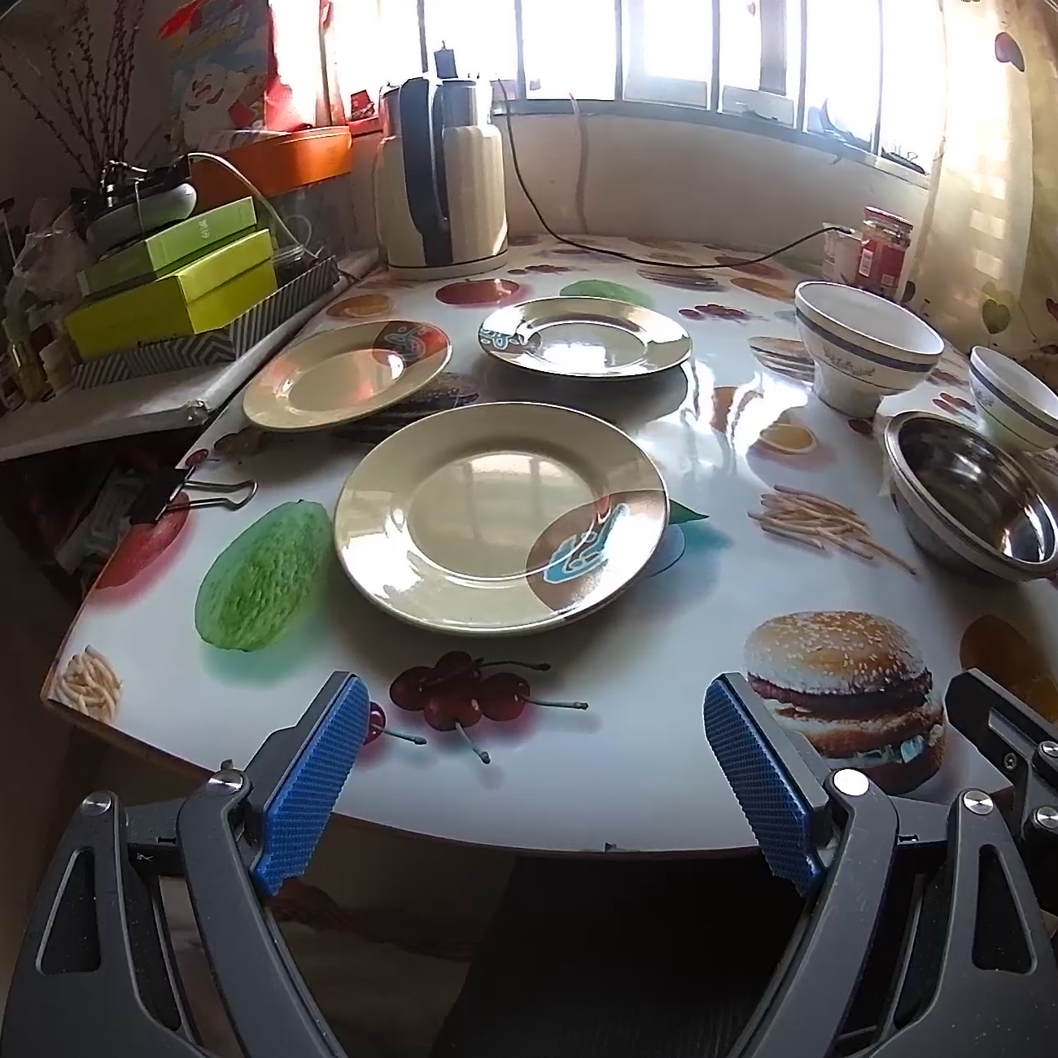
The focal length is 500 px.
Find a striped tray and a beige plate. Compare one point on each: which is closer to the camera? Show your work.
Striped tray: pixel (212, 347), depth ≈ 38.2 cm
Beige plate: pixel (487, 519), depth ≈ 22.4 cm
Compare the depths: 22.4 < 38.2
Closer to the camera: beige plate
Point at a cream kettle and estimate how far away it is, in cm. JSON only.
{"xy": [438, 174], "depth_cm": 39.2}
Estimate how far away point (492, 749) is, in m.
0.155
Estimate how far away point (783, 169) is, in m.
0.524
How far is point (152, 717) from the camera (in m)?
0.157
